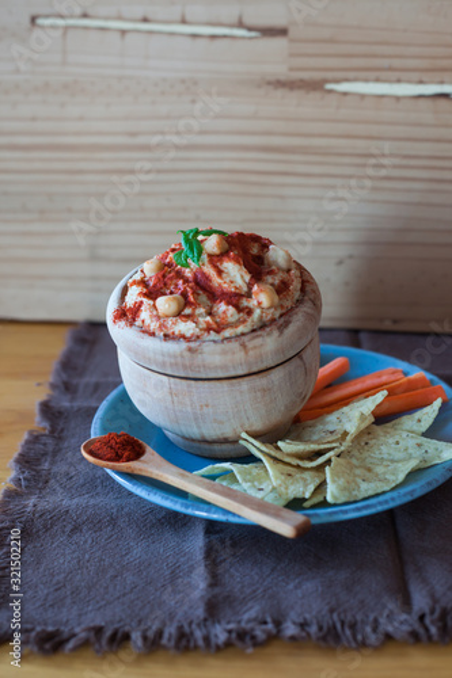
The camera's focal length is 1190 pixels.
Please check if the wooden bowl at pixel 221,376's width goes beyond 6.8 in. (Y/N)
N

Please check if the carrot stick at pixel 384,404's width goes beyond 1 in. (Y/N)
N

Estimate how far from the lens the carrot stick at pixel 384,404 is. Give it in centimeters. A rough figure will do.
62 cm

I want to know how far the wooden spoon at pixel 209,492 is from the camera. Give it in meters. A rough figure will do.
0.53 m

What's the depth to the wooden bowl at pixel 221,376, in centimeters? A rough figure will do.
55 cm

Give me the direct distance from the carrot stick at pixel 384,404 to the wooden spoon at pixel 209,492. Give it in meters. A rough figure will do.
0.13 m

